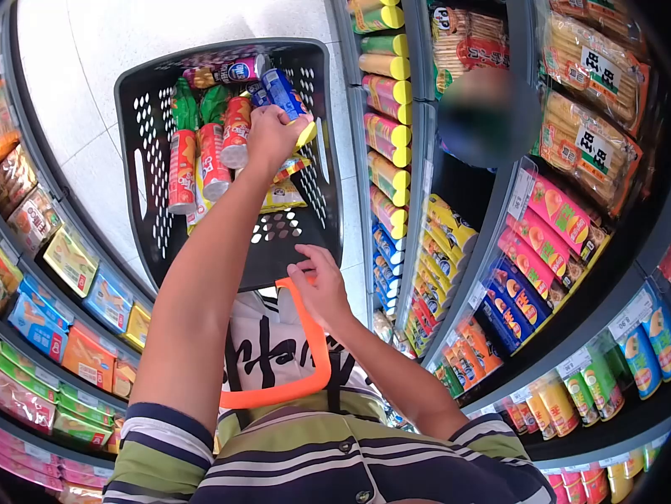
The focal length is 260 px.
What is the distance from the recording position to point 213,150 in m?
0.514

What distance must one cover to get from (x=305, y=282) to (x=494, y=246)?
0.425 m

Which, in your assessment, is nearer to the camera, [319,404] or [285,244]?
[319,404]

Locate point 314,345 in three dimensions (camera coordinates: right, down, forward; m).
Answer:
(-0.035, 0.166, 0.438)

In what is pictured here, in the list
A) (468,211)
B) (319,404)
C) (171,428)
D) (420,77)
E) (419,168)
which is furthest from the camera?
(468,211)

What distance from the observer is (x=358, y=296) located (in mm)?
1834

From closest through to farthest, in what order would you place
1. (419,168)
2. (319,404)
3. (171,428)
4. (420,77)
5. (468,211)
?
1. (171,428)
2. (319,404)
3. (420,77)
4. (419,168)
5. (468,211)

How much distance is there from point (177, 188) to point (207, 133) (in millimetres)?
164

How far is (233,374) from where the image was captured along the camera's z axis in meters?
0.472

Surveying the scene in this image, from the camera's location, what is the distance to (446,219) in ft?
2.255

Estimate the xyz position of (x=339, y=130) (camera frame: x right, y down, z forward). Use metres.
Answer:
(0.024, -0.498, 0.978)

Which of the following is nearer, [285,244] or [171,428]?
[171,428]

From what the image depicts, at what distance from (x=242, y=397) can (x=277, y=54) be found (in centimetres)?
89.4

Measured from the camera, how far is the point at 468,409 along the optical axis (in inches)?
26.94

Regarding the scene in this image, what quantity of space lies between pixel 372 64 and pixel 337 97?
0.887ft

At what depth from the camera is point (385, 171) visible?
845mm

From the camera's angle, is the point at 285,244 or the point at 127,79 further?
the point at 285,244

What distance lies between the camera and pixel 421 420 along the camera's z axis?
0.344 meters

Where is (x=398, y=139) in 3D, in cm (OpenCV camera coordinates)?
(19.3, -33.5, 70.5)

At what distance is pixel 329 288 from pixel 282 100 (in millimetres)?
376

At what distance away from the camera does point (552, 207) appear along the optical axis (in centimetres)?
32.2

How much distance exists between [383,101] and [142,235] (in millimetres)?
737

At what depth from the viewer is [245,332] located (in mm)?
546
